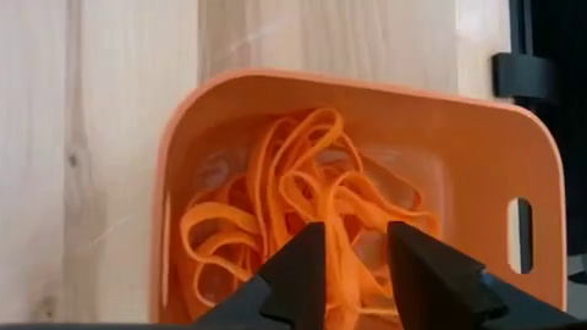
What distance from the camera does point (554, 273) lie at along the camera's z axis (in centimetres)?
15.3

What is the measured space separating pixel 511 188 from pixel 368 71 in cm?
8.6

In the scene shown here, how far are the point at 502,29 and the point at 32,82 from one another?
0.784ft

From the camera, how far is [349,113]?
0.475ft

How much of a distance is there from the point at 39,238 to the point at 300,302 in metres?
0.117

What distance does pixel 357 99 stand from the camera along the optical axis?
132mm

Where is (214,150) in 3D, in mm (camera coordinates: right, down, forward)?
(-31, -5, 158)

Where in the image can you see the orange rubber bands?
(302, 201)

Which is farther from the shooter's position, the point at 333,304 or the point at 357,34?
the point at 357,34

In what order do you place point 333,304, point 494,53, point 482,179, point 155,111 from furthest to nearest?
1. point 494,53
2. point 482,179
3. point 155,111
4. point 333,304

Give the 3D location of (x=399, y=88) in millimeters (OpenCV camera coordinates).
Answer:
(34, -25, 127)

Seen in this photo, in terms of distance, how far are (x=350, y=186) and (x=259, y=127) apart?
41 millimetres

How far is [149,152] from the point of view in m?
0.156

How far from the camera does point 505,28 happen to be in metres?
0.232

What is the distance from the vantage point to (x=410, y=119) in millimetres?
152

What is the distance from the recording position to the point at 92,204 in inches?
5.82

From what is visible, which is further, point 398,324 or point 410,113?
point 398,324

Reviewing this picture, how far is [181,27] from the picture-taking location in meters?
0.164
